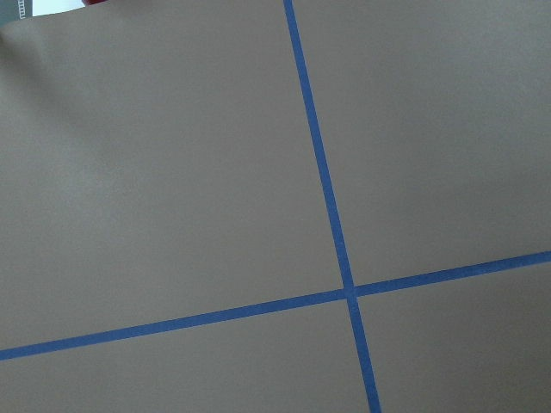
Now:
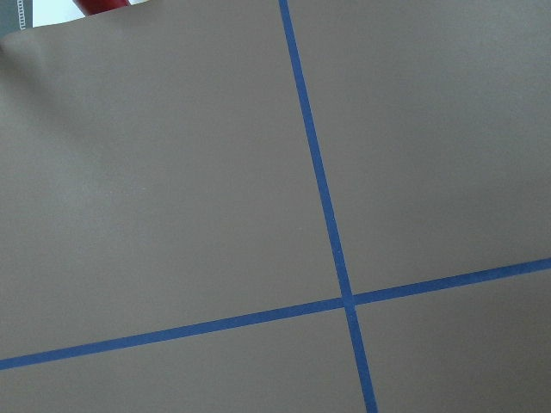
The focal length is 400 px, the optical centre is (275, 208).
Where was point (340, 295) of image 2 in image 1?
[342, 287]
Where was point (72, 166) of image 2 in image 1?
[72, 156]
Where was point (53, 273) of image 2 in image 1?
[53, 263]
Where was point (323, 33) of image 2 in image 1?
[326, 23]
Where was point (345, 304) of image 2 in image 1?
[347, 295]
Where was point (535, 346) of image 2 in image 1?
[538, 338]
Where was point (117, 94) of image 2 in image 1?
[118, 83]
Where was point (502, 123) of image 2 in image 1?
[506, 115]
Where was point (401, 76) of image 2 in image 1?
[405, 67]
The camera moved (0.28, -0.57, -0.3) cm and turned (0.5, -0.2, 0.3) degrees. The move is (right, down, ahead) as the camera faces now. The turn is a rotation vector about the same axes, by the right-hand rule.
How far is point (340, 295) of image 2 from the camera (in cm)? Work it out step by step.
Same point in image 1: (342, 287)
Lens distortion: small
Without the rotation = (342, 287) rotated by (-0.5, 0.2, -0.3) degrees = (344, 290)
Shift in y = 290 − 295 = -5 px, too small to triangulate
Depth ≈ 38.7 cm
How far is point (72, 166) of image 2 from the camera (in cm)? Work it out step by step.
Same point in image 1: (72, 156)
Lens distortion: small
Without the rotation = (72, 156) rotated by (-0.5, 0.2, -0.3) degrees = (74, 161)
Shift in y = 161 − 166 = -5 px, too small to triangulate
Depth ≈ 45.4 cm
